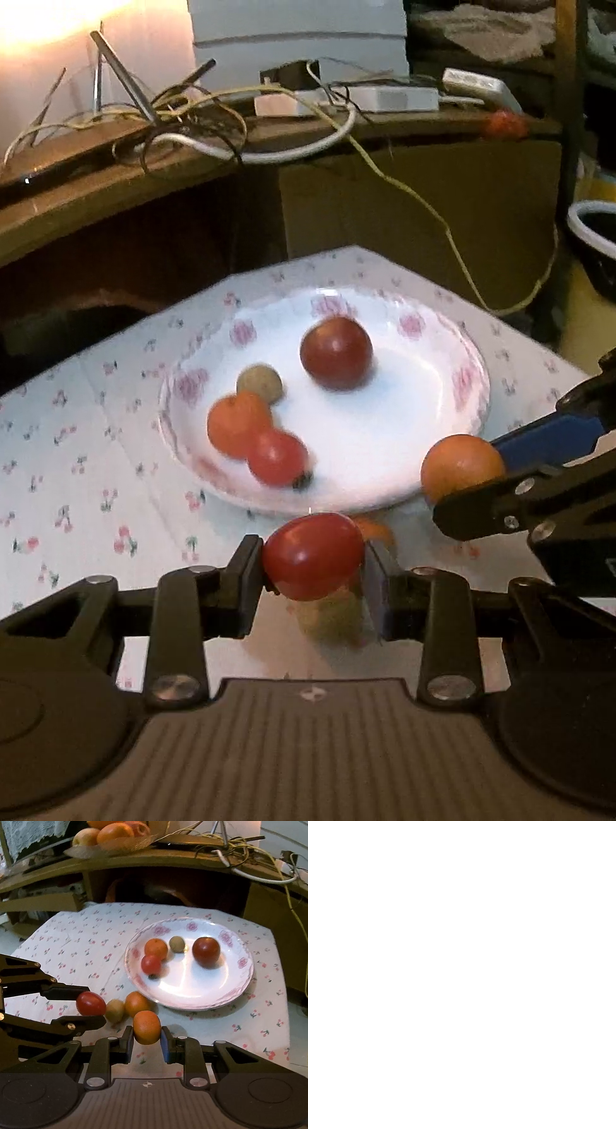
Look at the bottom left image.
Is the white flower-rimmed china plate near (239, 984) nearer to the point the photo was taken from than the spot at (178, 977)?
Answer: yes
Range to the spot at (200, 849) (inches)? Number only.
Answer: 13.6
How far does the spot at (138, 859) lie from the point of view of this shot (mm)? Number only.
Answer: 321
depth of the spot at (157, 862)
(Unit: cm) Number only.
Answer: 31.8
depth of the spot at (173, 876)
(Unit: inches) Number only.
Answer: 16.7
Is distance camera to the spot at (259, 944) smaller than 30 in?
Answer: yes
